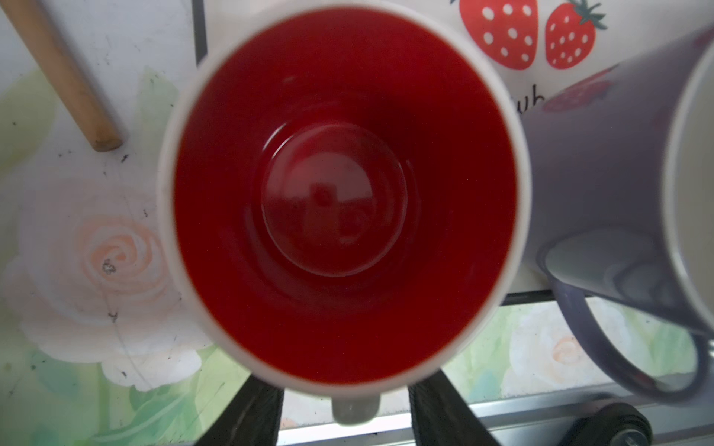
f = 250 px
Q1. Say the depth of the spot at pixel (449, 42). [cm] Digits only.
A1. 5.6

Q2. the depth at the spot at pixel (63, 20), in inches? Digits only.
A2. 4.8

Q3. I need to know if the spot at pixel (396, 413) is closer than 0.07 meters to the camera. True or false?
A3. false

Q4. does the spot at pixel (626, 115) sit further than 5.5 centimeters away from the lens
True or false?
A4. true

